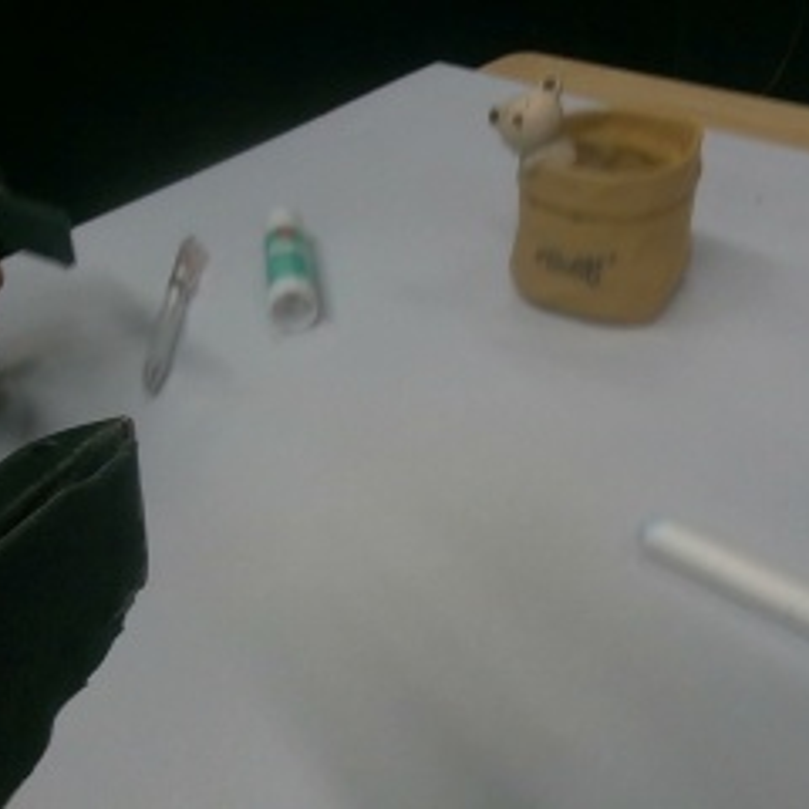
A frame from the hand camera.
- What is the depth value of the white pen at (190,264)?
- 17.5 inches
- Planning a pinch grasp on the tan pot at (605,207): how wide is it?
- 2.8 inches
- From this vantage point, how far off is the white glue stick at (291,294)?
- 14.7 inches
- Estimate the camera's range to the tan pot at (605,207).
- 11.8 inches
